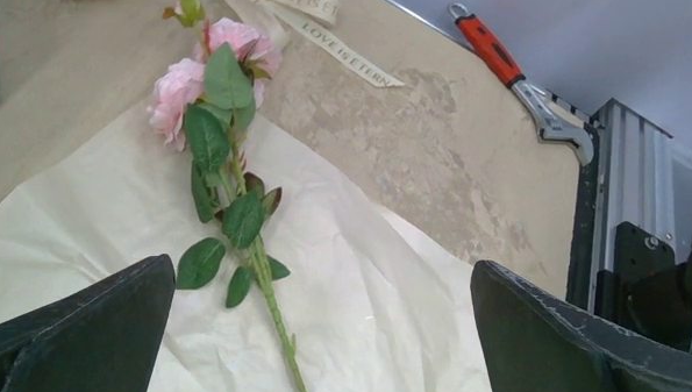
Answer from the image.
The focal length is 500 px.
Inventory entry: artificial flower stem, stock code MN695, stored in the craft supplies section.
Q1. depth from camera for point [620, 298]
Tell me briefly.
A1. The distance between the lens and point [620, 298] is 482 millimetres.

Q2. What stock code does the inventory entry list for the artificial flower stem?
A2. The stock code listed is MN695.

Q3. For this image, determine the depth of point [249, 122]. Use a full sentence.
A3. In this image, the depth of point [249, 122] is roughly 397 millimetres.

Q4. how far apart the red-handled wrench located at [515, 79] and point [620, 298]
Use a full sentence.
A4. A straight line from the red-handled wrench located at [515, 79] to point [620, 298] would be 272 millimetres long.

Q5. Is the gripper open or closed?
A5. The gripper is open.

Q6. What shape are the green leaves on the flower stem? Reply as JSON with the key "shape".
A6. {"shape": "oval"}

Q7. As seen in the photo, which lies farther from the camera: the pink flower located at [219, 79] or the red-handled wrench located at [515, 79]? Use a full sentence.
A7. Between the pink flower located at [219, 79] and the red-handled wrench located at [515, 79], the more distant from the lens is the red-handled wrench.

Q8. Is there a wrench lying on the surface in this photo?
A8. Yes, a wrench is lying on the surface.

